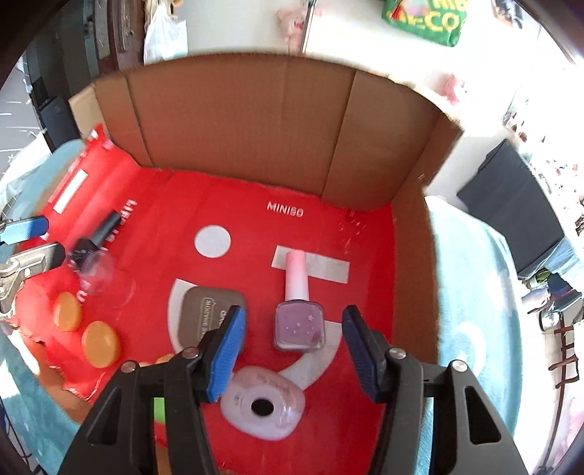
From where the picture was taken, the point at (259, 293) is about 171 mm away.
Measured point to point, the point at (232, 394) and the point at (367, 420) are 95 mm apart.
Relative to the camera, the point at (367, 420) sits at a depth of 120 mm.
Along the camera's viewing axis, the point at (448, 270) is 207 mm out.
A straight line from the point at (448, 270) to the point at (179, 339) would be 267 mm long.
Seen from the camera, the point at (179, 339) lies at a depth of 129 mm.
From the look of it, the point at (232, 394) is 112 mm from the camera.
Of the point at (342, 128) and the point at (465, 234), the one sitting further away is the point at (465, 234).
